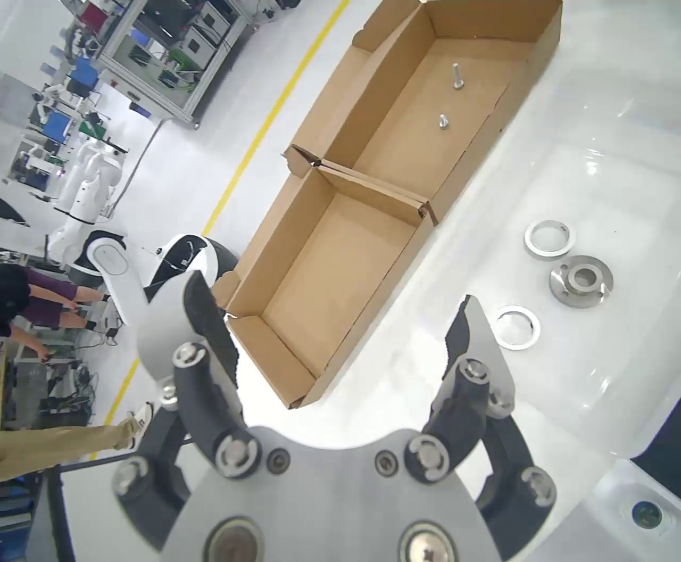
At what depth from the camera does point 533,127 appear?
31.7cm

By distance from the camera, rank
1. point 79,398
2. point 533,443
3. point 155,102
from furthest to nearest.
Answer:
point 79,398 > point 155,102 > point 533,443

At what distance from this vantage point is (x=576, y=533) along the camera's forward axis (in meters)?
0.217

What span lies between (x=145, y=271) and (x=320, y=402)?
6.324 feet

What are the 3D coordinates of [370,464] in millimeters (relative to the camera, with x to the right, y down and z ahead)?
(9, 42, 58)

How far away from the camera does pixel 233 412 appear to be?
0.238 feet

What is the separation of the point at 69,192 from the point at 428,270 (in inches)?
56.63

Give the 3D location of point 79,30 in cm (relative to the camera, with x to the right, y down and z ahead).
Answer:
(-252.3, -252.9, 212.7)

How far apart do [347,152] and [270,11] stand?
3.139 m

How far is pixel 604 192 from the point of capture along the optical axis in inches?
10.27

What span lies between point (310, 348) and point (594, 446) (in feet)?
1.189

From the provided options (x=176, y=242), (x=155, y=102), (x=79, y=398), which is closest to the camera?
(x=176, y=242)

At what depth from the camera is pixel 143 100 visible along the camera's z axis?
7.966 feet

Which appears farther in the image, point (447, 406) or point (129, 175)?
point (129, 175)

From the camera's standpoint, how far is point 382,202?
0.370m

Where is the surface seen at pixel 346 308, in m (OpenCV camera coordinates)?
(0.024, 0.040, 0.409)

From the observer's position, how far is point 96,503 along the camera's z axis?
45.7 centimetres

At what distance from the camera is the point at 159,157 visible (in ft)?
9.828

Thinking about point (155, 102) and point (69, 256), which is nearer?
point (69, 256)

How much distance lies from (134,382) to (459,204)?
2935mm

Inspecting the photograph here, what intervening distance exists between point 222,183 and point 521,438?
94.55 inches

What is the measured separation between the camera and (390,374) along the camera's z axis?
35.0 centimetres

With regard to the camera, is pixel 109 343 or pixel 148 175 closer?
pixel 109 343
